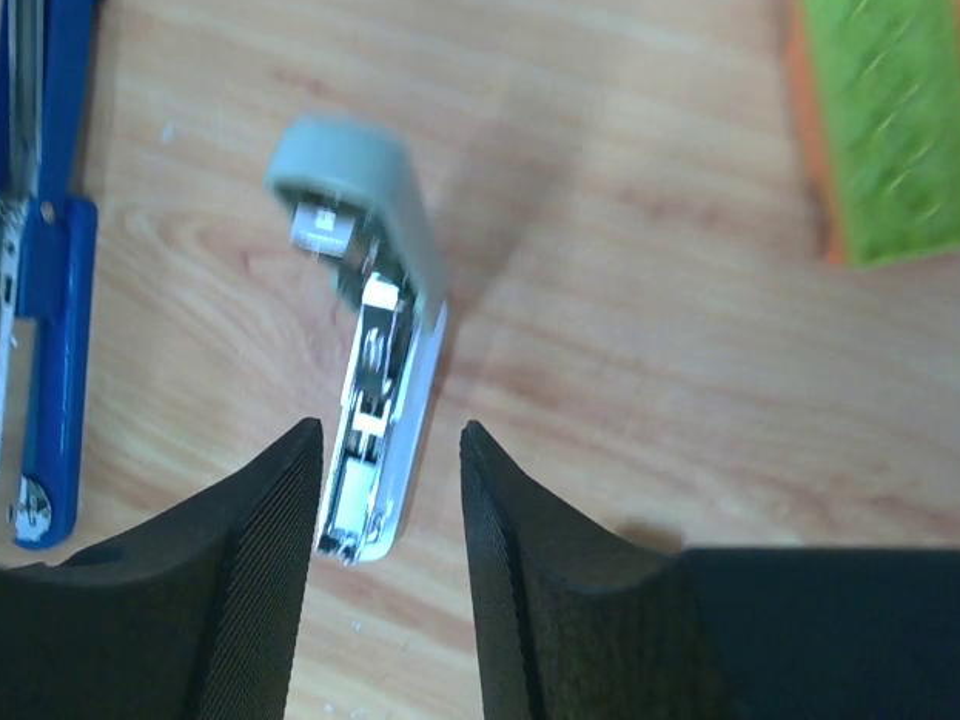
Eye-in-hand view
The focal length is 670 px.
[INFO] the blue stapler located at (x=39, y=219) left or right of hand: left
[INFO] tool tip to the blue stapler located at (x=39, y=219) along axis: 11.3cm
